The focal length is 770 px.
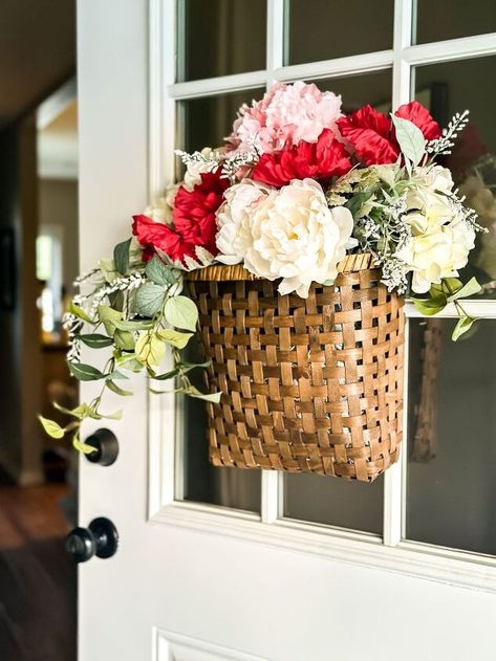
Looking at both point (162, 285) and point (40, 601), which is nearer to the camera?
point (162, 285)

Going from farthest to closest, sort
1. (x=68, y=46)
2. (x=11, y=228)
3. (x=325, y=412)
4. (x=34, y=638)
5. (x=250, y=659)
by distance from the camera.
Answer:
(x=11, y=228)
(x=68, y=46)
(x=34, y=638)
(x=250, y=659)
(x=325, y=412)

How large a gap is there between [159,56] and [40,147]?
20.3 ft

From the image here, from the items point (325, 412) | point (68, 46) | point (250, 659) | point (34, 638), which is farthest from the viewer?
point (68, 46)

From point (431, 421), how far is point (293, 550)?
0.28m

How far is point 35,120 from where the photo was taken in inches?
194

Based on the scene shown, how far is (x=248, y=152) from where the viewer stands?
0.95 meters

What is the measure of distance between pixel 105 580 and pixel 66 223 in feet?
24.8

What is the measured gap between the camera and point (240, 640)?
3.83 ft

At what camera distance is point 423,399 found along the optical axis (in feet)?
3.48

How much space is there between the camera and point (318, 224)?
0.84 m

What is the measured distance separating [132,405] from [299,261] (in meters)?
0.53

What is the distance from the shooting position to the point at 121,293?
1.04 meters

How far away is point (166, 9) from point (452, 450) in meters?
0.80

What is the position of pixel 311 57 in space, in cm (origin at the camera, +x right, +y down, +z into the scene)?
(9, -40, 112)

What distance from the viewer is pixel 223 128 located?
120cm

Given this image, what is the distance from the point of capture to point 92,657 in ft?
4.30

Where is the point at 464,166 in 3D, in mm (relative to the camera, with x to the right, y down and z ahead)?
(280, -213, 998)

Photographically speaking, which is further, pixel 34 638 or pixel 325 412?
pixel 34 638

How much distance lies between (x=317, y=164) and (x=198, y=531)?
625 millimetres

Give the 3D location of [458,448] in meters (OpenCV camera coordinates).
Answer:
(0.29, 0.16, 1.04)

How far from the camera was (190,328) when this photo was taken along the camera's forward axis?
975 millimetres

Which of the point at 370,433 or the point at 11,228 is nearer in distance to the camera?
the point at 370,433
